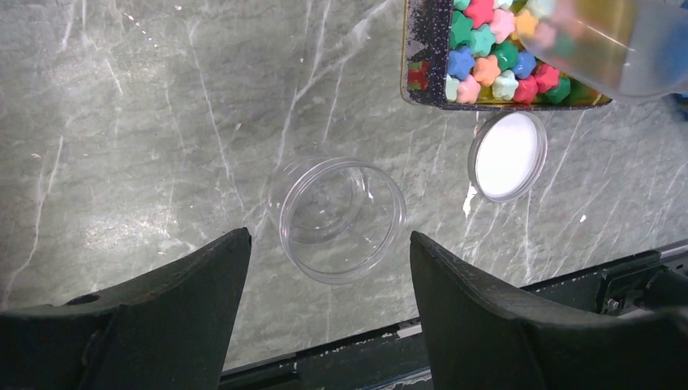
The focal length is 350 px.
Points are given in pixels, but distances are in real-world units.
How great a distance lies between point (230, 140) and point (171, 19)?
0.078 m

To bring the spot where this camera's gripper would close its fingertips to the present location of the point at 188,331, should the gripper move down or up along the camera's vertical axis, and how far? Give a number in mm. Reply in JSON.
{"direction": "down", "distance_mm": 18}

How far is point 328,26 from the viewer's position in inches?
9.37

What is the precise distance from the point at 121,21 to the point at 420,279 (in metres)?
0.213

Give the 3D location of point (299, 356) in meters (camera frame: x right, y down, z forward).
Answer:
(-0.040, 0.145, 0.319)

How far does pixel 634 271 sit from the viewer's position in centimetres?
46.8

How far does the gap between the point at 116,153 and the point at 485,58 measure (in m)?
0.269

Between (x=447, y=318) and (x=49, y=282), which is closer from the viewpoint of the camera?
(x=447, y=318)

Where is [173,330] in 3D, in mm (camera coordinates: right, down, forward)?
(-41, 32, 83)

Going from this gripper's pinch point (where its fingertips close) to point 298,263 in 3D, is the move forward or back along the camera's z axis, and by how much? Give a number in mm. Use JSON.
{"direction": "forward", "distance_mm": 88}

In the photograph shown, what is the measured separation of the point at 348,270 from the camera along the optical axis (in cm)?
30.8

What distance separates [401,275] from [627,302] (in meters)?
0.370

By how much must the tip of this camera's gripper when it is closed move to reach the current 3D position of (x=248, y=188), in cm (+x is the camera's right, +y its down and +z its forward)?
(-6.2, -2.3, 10.4)

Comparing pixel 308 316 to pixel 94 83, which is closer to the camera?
pixel 94 83

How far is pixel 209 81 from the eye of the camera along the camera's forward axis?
22.2 cm

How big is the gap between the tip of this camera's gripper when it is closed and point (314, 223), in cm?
13.3

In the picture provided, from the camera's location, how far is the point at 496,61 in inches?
10.80

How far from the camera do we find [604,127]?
37.0 centimetres

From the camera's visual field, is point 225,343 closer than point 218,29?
Yes

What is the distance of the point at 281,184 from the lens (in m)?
0.261

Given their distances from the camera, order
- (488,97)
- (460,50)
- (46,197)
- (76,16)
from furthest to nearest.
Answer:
(488,97)
(460,50)
(46,197)
(76,16)

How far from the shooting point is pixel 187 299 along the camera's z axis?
9.0 cm

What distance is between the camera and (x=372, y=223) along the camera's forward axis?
0.988 ft

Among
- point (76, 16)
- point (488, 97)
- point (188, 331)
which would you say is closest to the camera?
point (188, 331)

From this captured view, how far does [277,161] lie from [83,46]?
0.424ft

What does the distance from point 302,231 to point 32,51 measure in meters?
0.195

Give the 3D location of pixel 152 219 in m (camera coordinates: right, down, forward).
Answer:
(-0.129, 0.015, 0.236)
